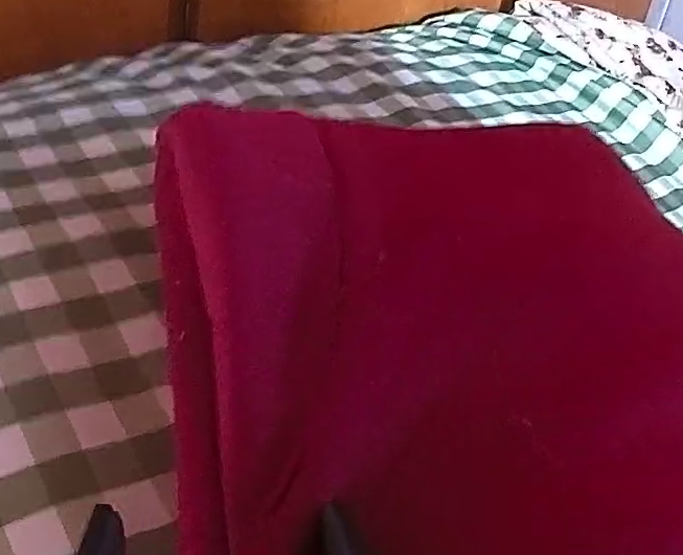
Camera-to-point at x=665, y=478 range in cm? About 14.8 cm from the camera.
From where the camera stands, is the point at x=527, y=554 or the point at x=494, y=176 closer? The point at x=527, y=554 is nearer.
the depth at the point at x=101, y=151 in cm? Roughly 27.6 cm from the viewpoint.
